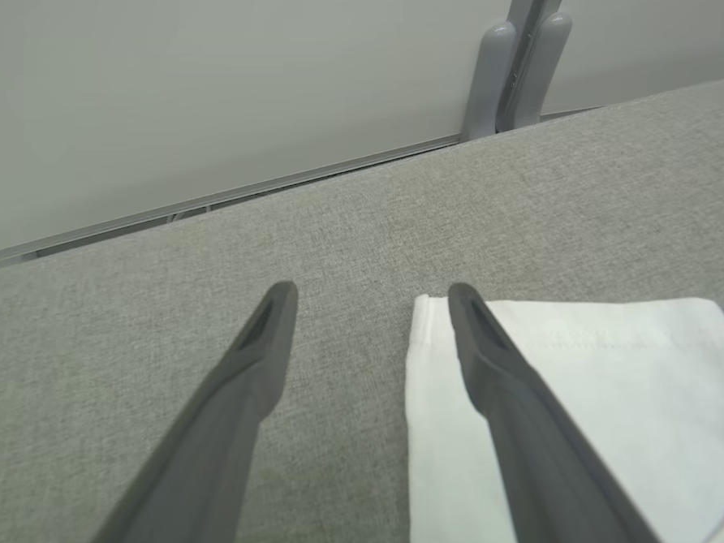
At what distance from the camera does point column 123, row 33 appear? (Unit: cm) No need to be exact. 35 cm
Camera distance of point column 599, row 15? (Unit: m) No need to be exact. 0.44 m
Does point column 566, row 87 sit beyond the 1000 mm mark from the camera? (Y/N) N
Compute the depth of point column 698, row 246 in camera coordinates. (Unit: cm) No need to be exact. 16 cm
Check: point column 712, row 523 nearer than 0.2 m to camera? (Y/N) Y
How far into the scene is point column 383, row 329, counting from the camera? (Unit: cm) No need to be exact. 16 cm
